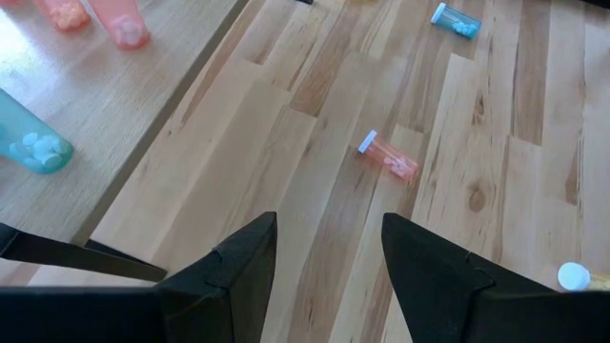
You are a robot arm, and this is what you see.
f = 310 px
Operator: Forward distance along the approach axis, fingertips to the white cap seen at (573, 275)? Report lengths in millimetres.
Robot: 146 mm
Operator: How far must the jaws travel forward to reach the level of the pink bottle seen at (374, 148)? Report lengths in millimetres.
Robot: 230 mm
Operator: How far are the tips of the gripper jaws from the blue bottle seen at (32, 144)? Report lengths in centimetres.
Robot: 15.7 cm
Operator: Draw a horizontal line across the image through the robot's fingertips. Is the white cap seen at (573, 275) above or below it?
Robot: below
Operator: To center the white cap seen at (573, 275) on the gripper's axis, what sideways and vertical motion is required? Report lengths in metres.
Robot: right 0.244 m; down 0.136 m
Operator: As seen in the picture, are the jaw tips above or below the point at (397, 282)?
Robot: above
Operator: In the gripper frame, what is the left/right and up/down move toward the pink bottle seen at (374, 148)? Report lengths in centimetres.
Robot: right 6.2 cm; down 3.3 cm
